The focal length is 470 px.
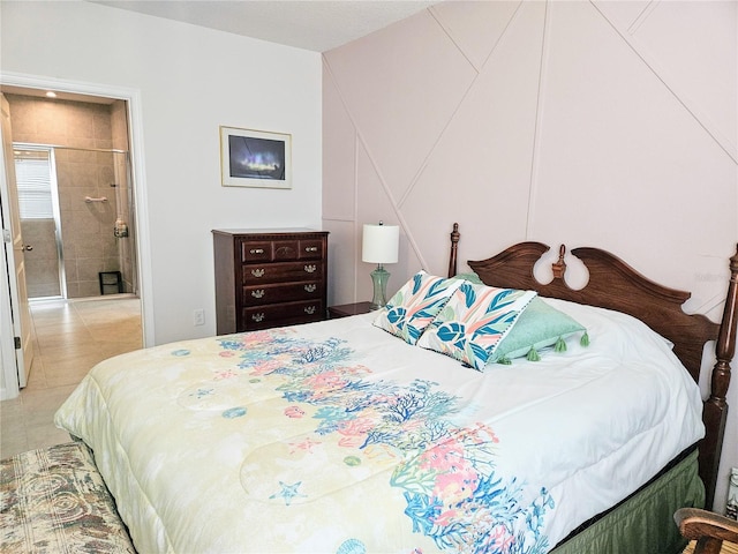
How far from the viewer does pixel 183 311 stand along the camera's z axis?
3709 mm

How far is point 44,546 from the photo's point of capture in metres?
1.18

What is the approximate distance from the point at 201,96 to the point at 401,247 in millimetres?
1913

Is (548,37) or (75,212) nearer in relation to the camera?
(548,37)

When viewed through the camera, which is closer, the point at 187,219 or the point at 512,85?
the point at 512,85

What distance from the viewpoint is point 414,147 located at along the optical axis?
324cm

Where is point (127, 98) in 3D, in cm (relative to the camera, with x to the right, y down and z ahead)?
(-170, -126, 332)

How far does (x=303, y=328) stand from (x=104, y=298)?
5089 millimetres

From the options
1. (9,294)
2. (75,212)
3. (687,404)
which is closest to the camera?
(687,404)

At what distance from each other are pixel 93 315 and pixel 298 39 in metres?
3.88

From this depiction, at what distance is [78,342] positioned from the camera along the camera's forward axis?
4410 millimetres

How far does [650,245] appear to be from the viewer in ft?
6.91

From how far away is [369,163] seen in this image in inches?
144

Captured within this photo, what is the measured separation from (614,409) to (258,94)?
3.44 meters

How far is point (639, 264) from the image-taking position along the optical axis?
214cm

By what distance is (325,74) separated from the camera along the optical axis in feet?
13.3

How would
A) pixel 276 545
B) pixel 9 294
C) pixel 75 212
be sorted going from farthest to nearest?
pixel 75 212 → pixel 9 294 → pixel 276 545

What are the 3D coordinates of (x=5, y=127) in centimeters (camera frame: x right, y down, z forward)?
(-252, -103, 326)

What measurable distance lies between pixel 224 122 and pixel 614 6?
2.74 meters

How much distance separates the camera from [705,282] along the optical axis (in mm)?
1960

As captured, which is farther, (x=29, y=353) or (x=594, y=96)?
(x=29, y=353)

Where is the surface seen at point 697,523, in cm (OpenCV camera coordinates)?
(77, 58, 111)

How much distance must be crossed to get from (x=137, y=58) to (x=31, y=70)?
65 cm
